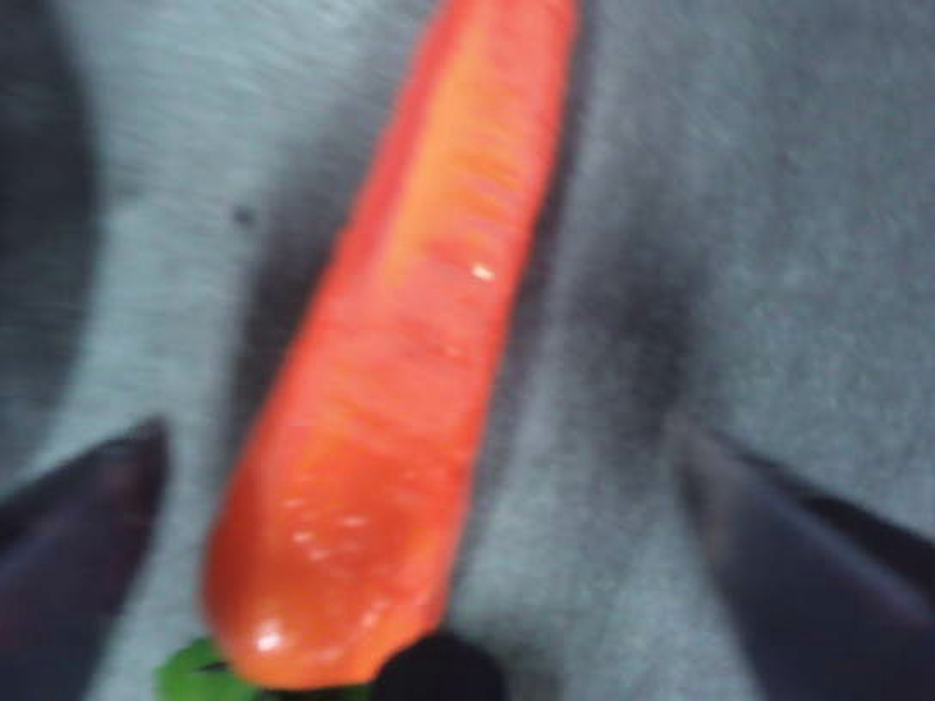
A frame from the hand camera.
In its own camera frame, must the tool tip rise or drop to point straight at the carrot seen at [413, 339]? up
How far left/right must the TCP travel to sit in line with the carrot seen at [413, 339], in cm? left: 0.2
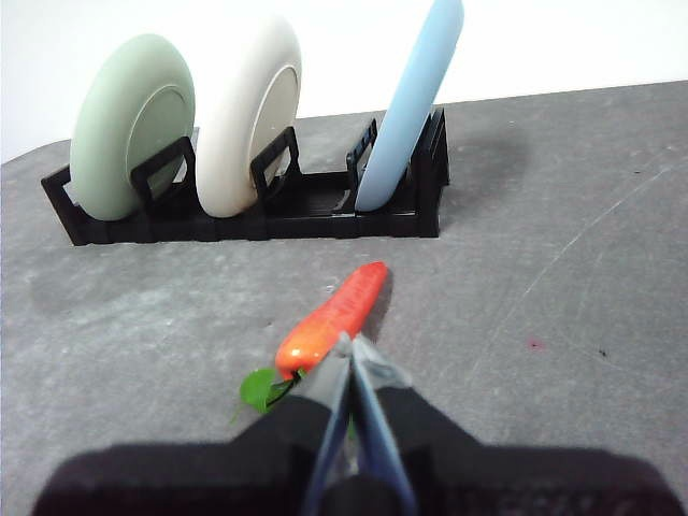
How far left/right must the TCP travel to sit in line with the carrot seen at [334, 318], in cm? left: 1.1
